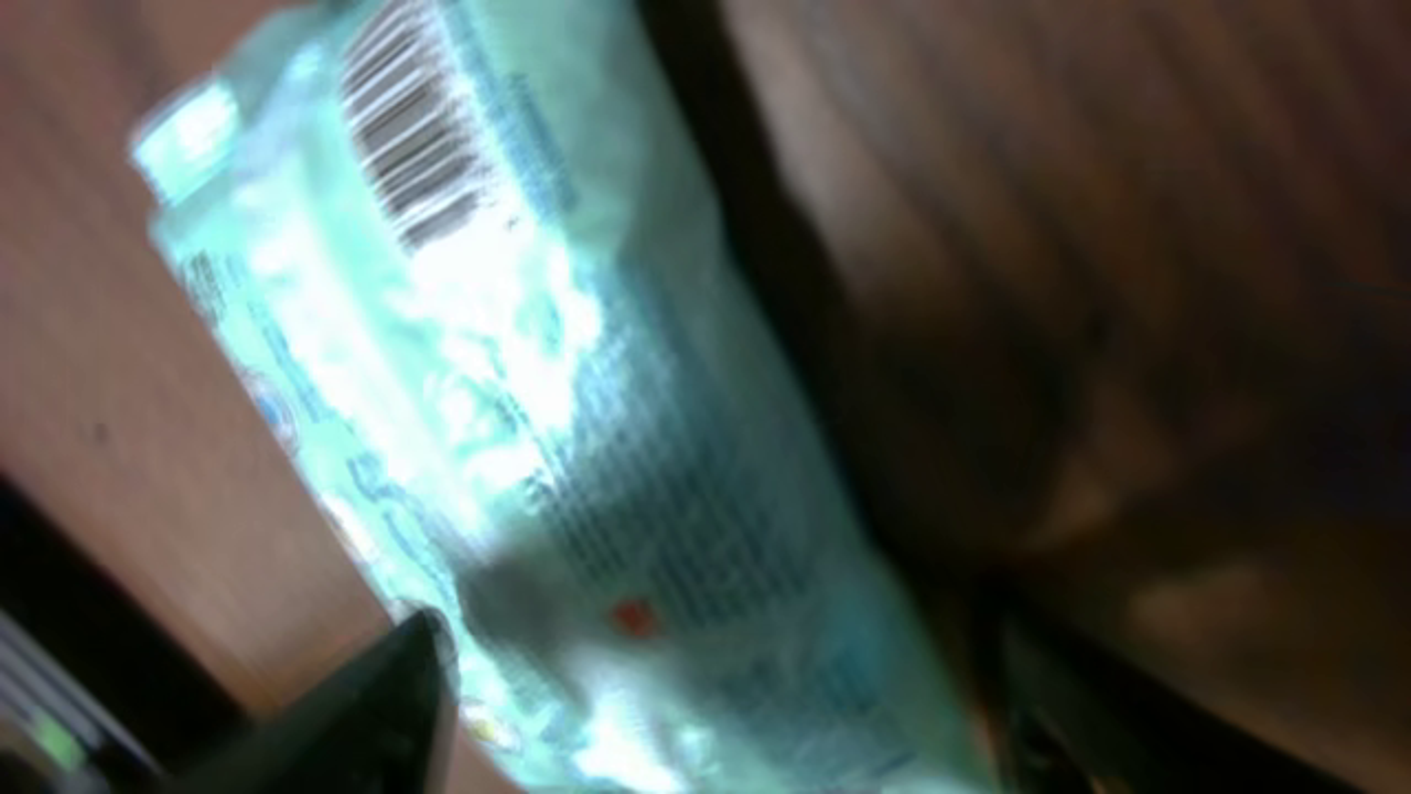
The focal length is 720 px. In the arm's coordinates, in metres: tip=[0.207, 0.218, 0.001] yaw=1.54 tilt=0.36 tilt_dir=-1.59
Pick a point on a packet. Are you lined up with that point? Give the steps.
Packet: pixel (437, 234)
Spot straight below the gripper: (697, 656)
Error right in the picture ≈ -0.021 m
Error up in the picture ≈ 0.057 m
Picture right, in the arm's axes = (cos(yaw), sin(yaw)) = (cos(1.54), sin(1.54)) = (0.031, 1.000)
Picture up, in the arm's axes = (-sin(yaw), cos(yaw)) = (-1.000, 0.031)
Move = error right · picture right + error up · picture up = -0.021 · (0.031, 1.000) + 0.057 · (-1.000, 0.031) = (-0.058, -0.019) m
New position = tip + move = (0.207, 0.218) + (-0.058, -0.019) = (0.149, 0.199) m
Length of the move = √((-0.058)² + (-0.019)²) = 0.061 m
Lined up (within 0.02 m)? 0.061 ≥ 0.02, so no
